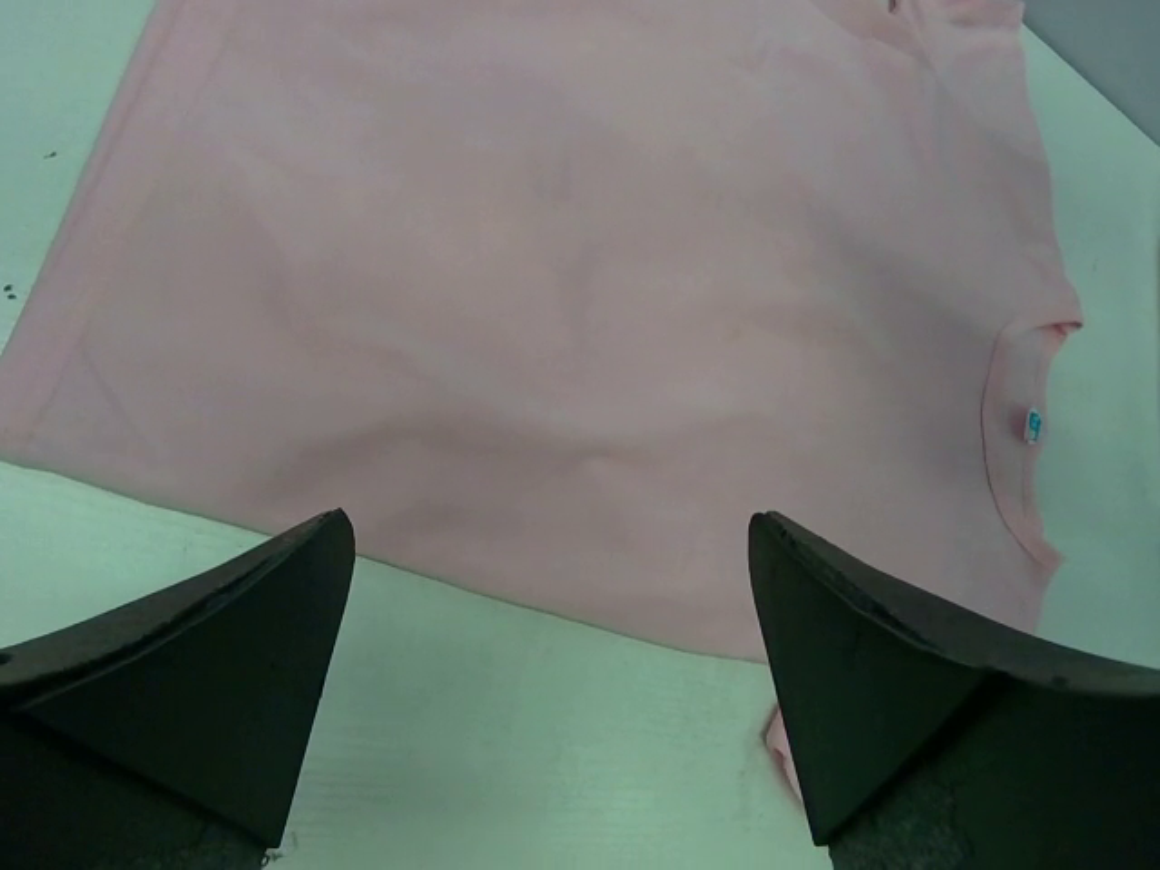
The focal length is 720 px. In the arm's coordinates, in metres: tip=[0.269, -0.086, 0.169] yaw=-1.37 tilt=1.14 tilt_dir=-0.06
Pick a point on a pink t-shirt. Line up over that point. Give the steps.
Pink t-shirt: pixel (557, 289)
Where the gripper would land: (378, 544)
Gap right in the image ≈ 0.075 m
Gap up in the image ≈ 0.121 m
Image right, in the arm's axes = (cos(yaw), sin(yaw)) = (cos(-1.37), sin(-1.37)) = (0.199, -0.980)
Image up, in the arm's axes = (-sin(yaw), cos(yaw)) = (0.980, 0.199)
Move = gap right × image right + gap up × image up = 0.075 × (0.199, -0.980) + 0.121 × (0.980, 0.199) = (0.134, -0.049) m
Goal = tip + move = (0.269, -0.086) + (0.134, -0.049) = (0.403, -0.135) m
Length of the move = √(0.134² + (-0.049)²) = 0.143 m
Already lined up (within 0.02 m)? 0.143 ≥ 0.02, so no
